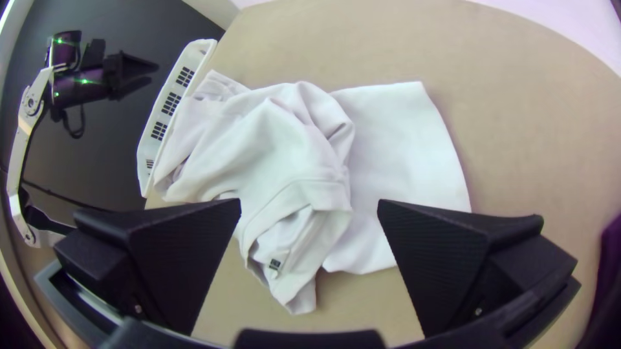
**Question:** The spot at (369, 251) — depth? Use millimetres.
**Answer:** Around 183mm.

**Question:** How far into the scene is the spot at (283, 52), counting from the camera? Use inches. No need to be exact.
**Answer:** Around 14in.

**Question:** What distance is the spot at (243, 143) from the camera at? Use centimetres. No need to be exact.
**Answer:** Around 21cm.

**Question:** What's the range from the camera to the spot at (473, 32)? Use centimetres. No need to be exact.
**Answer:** Around 18cm.

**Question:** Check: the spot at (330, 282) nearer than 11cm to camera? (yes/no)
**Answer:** No.

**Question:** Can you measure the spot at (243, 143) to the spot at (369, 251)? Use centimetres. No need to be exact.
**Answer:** Around 16cm.

